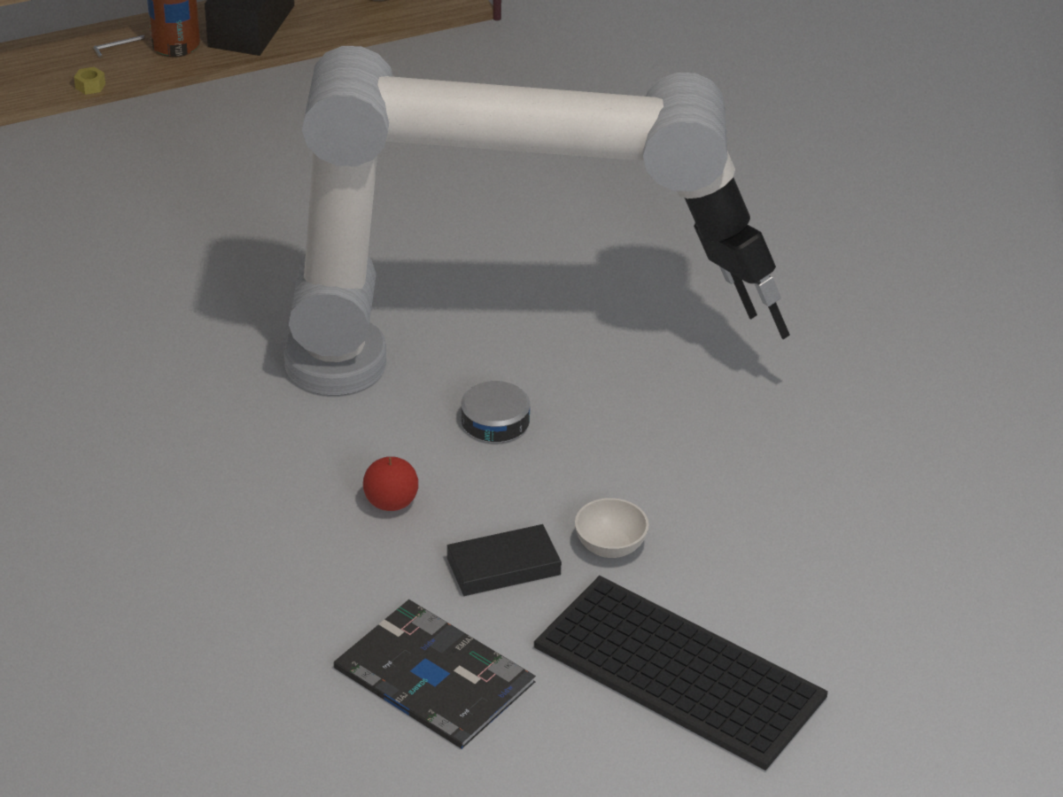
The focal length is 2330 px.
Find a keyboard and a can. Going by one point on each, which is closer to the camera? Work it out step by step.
Keyboard: at (682, 671), depth ≈ 255.4 cm
Can: at (495, 412), depth ≈ 284.8 cm
Compare the depths: 255.4 < 284.8
Answer: keyboard
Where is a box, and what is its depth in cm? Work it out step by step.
Pixel: (503, 560)
Edge pixels: (452, 571), (554, 548)
Span in pixels = √((554 - 452)² + (571 - 548)²) = 105 px
True span ≈ 12.2 cm
Distance = focal length × true span / span in pixels = 2330 × 12.2 / 105 = 270.7 cm
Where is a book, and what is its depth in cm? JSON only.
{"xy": [435, 673], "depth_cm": 254.9}
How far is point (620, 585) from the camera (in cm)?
265.5
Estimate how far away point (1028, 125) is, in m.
3.419
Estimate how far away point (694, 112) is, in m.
2.700
